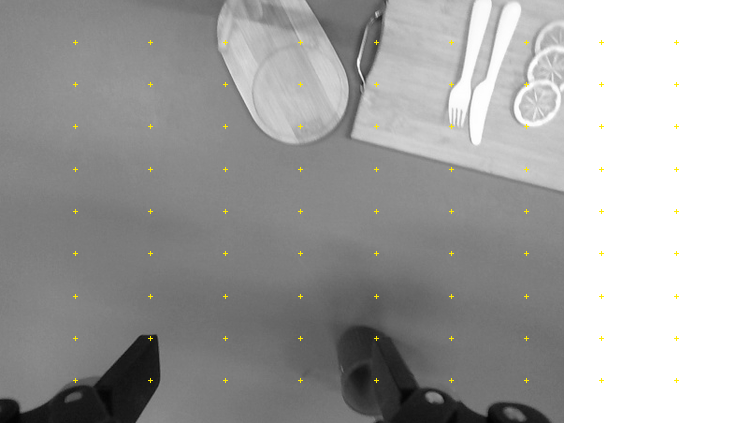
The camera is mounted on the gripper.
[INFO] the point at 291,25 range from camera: 477 mm
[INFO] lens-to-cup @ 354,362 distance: 458 mm
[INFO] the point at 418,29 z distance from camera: 463 mm
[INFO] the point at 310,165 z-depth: 511 mm
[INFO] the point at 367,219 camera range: 517 mm
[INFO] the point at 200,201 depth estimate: 528 mm
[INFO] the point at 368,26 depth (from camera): 477 mm
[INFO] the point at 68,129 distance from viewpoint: 525 mm
